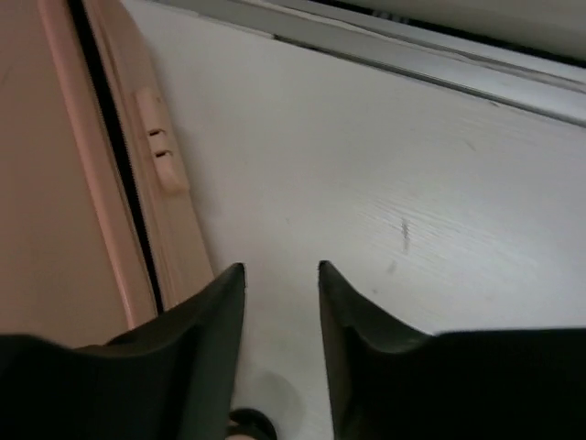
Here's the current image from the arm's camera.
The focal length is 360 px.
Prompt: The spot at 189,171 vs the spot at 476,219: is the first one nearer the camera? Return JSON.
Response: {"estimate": false}

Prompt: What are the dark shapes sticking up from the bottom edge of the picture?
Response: They are the two fingers of the gripper.

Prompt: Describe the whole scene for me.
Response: The view is a slightly blurry close-up of a smooth, whitish surface with a few dark scuff marks. A pinkish-beige panel with a black gap runs down the left side, and a silvery rail crosses the top. Black gripper fingers reach in from the bottom, with part of a small, round, dark-rimmed object near the left one.

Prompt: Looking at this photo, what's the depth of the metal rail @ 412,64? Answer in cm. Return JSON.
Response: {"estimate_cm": 29.9}

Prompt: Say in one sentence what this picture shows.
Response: Two dark gripper fingers are held over a pale, scuffed surface, with a pinkish-beige panel on the left and a metallic rail along the top.

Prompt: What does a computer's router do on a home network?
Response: A router passes data between the devices on the home network and the internet.

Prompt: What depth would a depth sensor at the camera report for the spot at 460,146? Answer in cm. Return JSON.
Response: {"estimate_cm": 28.3}

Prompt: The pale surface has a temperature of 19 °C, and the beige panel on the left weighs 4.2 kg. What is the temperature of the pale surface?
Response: The pale surface is at 19 °C.

